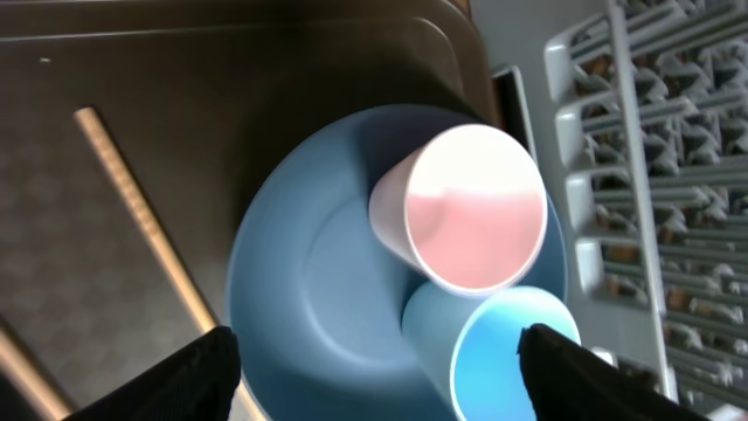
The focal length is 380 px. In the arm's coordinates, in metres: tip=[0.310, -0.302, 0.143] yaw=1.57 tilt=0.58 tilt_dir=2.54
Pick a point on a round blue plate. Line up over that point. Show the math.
Round blue plate: at (320, 287)
Where the gripper would land: (293, 270)
Offset right in the image: about 0.017 m
Offset up in the image: about -0.011 m
Image right, in the arm's axes = (cos(yaw), sin(yaw)) = (cos(1.57), sin(1.57)) = (0.001, 1.000)
Image up, in the arm's axes = (-sin(yaw), cos(yaw)) = (-1.000, 0.001)
Move = offset right * image right + offset up * image up = 0.017 * (0.001, 1.000) + (-0.011) * (-1.000, 0.001) = (0.011, 0.017) m
Target = tip + move = (0.310, -0.302) + (0.011, 0.017) = (0.321, -0.285) m
Length of the move = sqrt(0.011^2 + 0.017^2) = 0.02025 m
Lined up before the move (within 0.02 m)? 0.02025 >= 0.02, so no
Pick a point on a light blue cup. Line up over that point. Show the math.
Light blue cup: at (461, 331)
Where the gripper would land: (293, 270)
Offset right in the image: about 0.062 m
Offset up in the image: about -0.019 m
Image right, in the arm's axes = (cos(yaw), sin(yaw)) = (cos(1.57), sin(1.57)) = (0.001, 1.000)
Image up, in the arm's axes = (-sin(yaw), cos(yaw)) = (-1.000, 0.001)
Move = offset right * image right + offset up * image up = 0.062 * (0.001, 1.000) + (-0.019) * (-1.000, 0.001) = (0.019, 0.062) m
Target = tip + move = (0.310, -0.302) + (0.019, 0.062) = (0.329, -0.240) m
Length of the move = sqrt(0.019^2 + 0.062^2) = 0.065 m
Lined up before the move (within 0.02 m)? 0.065 >= 0.02, so no
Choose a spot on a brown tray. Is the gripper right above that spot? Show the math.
Brown tray: at (214, 80)
Where the gripper would land: (293, 270)
Offset right in the image: about -0.046 m
Offset up in the image: about 0.108 m
Image right, in the arm's axes = (cos(yaw), sin(yaw)) = (cos(1.57), sin(1.57)) = (0.001, 1.000)
Image up, in the arm's axes = (-sin(yaw), cos(yaw)) = (-1.000, 0.001)
Move = offset right * image right + offset up * image up = -0.046 * (0.001, 1.000) + 0.108 * (-1.000, 0.001) = (-0.108, -0.046) m
Target = tip + move = (0.310, -0.302) + (-0.108, -0.046) = (0.202, -0.348) m
Length of the move = sqrt((-0.108)^2 + (-0.046)^2) = 0.117 m
Lined up (within 0.02 m)? 0.117 >= 0.02, so no
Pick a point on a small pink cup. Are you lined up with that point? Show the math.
Small pink cup: at (486, 249)
Where the gripper would land: (293, 270)
Offset right in the image: about 0.083 m
Offset up in the image: about 0.016 m
Image right, in the arm's axes = (cos(yaw), sin(yaw)) = (cos(1.57), sin(1.57)) = (0.001, 1.000)
Image up, in the arm's axes = (-sin(yaw), cos(yaw)) = (-1.000, 0.001)
Move = offset right * image right + offset up * image up = 0.083 * (0.001, 1.000) + 0.016 * (-1.000, 0.001) = (-0.016, 0.083) m
Target = tip + move = (0.310, -0.302) + (-0.016, 0.083) = (0.294, -0.219) m
Length of the move = sqrt((-0.016)^2 + 0.083^2) = 0.085 m
Lined up (within 0.02 m)? 0.085 >= 0.02, so no
